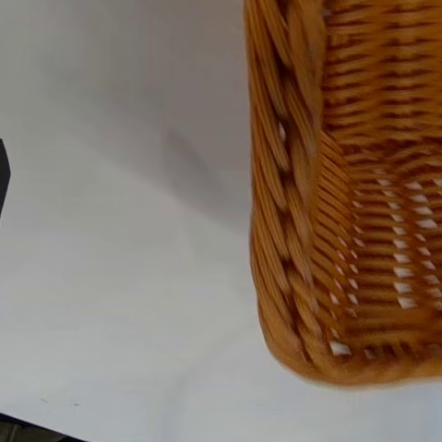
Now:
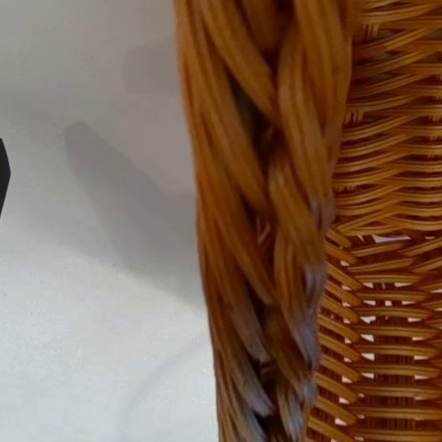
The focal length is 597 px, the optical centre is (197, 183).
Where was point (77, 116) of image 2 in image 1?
[132, 49]
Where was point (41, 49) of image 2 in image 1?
out of view
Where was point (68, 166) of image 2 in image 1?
[122, 92]
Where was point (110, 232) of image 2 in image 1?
[151, 153]
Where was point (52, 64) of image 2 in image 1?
[116, 5]
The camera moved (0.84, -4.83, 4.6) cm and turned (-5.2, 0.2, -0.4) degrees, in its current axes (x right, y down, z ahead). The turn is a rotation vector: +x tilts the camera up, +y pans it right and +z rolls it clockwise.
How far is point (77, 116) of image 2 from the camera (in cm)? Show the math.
In image 1: (132, 49)
Lens distortion: small
Corrected for the turn = (132, 49) rotated by (5.2, -0.2, 0.4) degrees = (129, -10)
Shift in y = -10 - 116 = -126 px
Pixels from centre = -10 - 183 = -193 px
Depth = (focal length * move down - pixels from centre * move ahead) / shift = (597 * (-4.83) - (-193) * 4.6) / (-126) = (-2883.51 - (-887.8)) / (-126) = -1995.71 / (-126) = 15.8 cm
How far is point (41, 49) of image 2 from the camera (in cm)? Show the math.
In image 1: out of view, so can't triangulate
Depth ≈ 14.4 cm
